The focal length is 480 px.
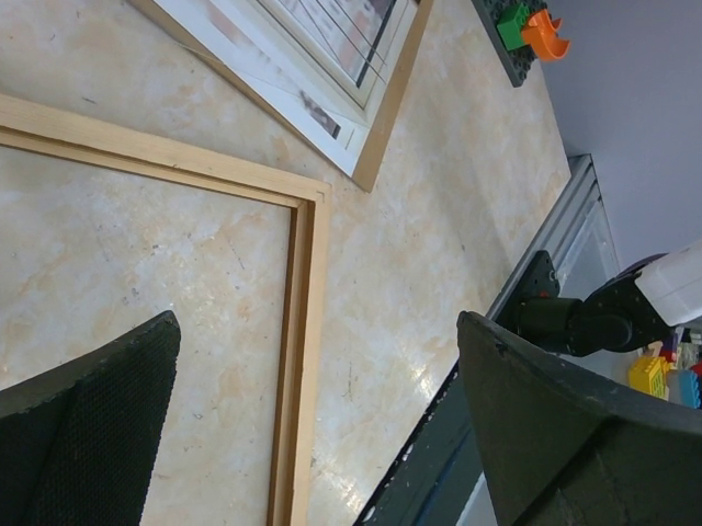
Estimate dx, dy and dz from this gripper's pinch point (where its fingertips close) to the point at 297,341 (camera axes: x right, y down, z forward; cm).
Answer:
(-2.7, 3.5, 17.9)

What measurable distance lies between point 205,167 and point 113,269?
0.253ft

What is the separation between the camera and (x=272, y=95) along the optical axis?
0.32 m

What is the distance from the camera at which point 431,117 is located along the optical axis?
1.483 feet

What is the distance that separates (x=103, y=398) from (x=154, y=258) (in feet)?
0.61

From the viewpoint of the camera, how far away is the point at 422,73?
1.450 ft

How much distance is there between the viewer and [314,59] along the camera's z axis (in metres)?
0.34

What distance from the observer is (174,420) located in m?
0.28

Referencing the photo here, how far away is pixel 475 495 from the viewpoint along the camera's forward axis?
1.646 ft

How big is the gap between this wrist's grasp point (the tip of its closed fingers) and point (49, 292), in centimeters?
16.1

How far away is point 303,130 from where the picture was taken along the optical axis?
33.7 cm

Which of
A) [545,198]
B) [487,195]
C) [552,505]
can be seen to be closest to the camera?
[552,505]

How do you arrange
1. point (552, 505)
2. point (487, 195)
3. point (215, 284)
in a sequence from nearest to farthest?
point (552, 505) → point (215, 284) → point (487, 195)

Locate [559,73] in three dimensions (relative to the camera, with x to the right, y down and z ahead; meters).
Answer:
(0.284, -0.258, 0.663)

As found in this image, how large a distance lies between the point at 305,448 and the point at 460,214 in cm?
27.9

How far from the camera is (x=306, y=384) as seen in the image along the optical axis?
327 millimetres

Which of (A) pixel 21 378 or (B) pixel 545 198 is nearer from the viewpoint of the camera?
(A) pixel 21 378

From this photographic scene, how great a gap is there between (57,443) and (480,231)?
48.5cm

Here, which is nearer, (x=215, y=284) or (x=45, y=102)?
(x=45, y=102)

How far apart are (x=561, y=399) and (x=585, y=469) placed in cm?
1.2

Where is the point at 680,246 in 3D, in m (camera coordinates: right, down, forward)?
(0.492, -0.026, 0.738)

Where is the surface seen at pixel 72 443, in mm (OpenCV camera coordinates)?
(-49, 32, 79)

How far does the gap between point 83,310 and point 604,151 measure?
712 mm

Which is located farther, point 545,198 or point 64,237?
point 545,198

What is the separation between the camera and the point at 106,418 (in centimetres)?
9.3

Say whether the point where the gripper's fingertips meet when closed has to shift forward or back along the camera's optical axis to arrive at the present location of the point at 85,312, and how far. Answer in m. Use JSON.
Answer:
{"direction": "forward", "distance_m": 0.090}

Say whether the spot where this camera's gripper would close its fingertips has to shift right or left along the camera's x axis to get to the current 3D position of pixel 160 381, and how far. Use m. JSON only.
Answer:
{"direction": "left", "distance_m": 0.042}
